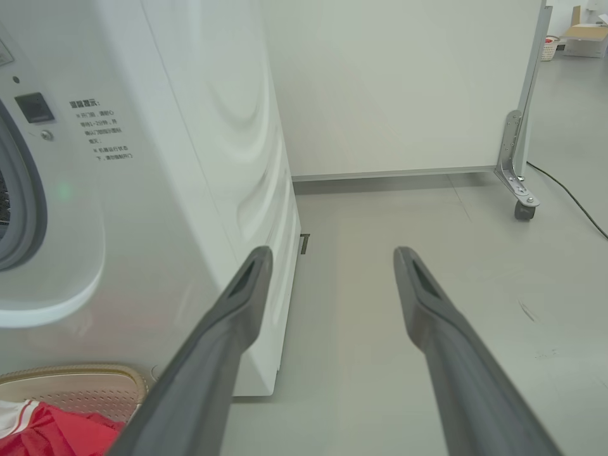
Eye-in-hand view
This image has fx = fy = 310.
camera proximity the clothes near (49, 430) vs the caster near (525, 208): The clothes.
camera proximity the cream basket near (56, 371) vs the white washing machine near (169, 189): The white washing machine.
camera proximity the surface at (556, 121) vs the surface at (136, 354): The surface at (136, 354).
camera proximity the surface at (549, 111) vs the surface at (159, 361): The surface at (159, 361).
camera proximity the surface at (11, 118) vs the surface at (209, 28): The surface at (11, 118).
